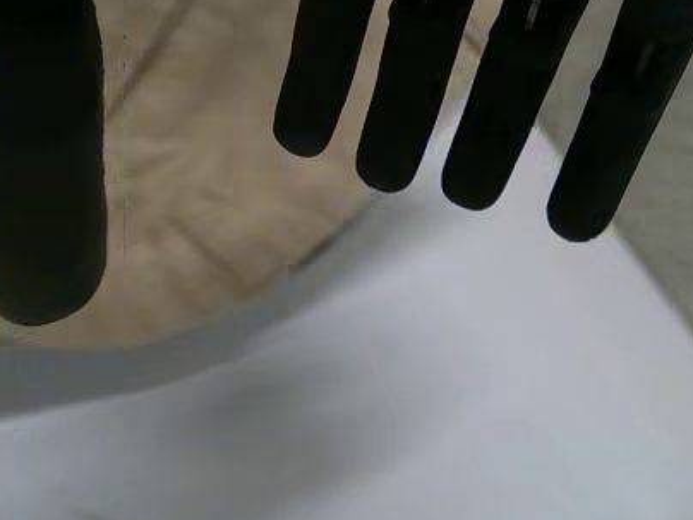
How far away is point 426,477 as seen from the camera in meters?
0.409

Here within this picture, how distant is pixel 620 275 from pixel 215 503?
39.0 cm

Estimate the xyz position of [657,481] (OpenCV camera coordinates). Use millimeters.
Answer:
(222, 158, 477)

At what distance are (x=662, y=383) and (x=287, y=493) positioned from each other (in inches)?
12.65

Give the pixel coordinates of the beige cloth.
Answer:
(189, 136)

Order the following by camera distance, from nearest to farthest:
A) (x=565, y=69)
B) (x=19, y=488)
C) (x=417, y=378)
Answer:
(x=19, y=488) → (x=417, y=378) → (x=565, y=69)

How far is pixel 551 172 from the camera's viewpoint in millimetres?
611

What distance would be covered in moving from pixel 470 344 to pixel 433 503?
117 mm

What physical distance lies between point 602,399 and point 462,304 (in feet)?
0.415

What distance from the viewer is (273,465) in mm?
383

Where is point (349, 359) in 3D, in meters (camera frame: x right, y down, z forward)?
(0.002, 0.064, 0.433)

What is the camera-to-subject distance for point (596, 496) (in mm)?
450

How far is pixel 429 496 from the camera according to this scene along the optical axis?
15.90 inches

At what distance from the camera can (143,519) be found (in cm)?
34.6

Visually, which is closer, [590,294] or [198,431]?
[198,431]

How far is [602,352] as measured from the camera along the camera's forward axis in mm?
518

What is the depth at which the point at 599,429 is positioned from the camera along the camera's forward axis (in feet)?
1.569

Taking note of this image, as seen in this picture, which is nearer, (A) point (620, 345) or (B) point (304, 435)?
(B) point (304, 435)
